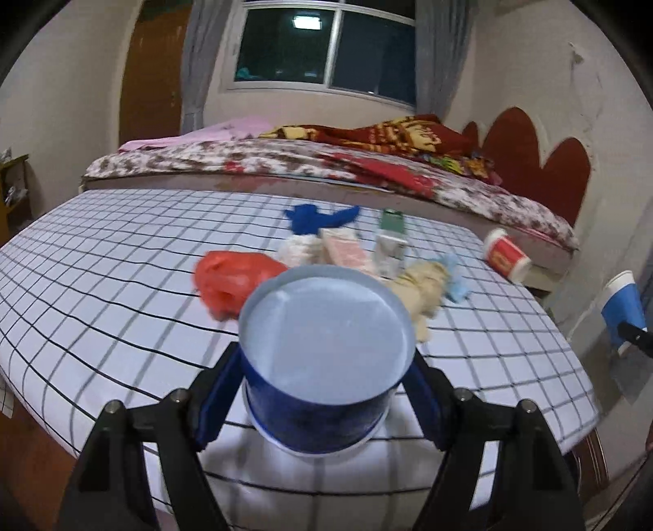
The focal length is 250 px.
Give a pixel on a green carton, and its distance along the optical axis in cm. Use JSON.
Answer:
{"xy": [392, 222], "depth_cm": 31.9}

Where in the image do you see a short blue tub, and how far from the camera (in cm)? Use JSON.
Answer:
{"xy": [325, 355], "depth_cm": 8.0}

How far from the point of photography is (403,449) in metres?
0.127

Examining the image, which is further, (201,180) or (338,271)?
(201,180)

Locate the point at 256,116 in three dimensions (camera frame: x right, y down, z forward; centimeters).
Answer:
(-49.4, -127.5, 163.2)

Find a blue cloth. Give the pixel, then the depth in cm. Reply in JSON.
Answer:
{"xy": [318, 219], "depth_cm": 34.1}

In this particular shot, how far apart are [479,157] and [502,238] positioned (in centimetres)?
126.1

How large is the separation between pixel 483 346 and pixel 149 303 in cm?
34.1

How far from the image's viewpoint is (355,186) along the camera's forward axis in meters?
0.568

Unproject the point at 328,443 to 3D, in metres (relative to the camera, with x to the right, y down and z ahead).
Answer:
(0.004, 0.069, 0.087)

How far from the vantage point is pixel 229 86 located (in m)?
1.520

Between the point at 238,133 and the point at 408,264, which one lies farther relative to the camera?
the point at 238,133

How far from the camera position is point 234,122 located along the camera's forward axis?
1.451 meters

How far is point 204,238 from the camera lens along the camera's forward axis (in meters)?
0.330

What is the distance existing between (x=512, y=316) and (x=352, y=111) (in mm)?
1959

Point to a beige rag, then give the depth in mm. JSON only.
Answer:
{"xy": [420, 286], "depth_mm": 231}

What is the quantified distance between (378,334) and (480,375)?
169 millimetres

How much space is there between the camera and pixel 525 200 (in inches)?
25.03

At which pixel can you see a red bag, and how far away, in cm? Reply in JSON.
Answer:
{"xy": [233, 278], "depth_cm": 19.0}

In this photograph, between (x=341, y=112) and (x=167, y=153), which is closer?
(x=167, y=153)

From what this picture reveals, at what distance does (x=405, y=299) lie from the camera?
0.719 ft

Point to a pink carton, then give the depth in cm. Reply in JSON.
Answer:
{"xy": [347, 251], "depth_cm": 23.7}

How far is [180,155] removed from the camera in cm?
54.6
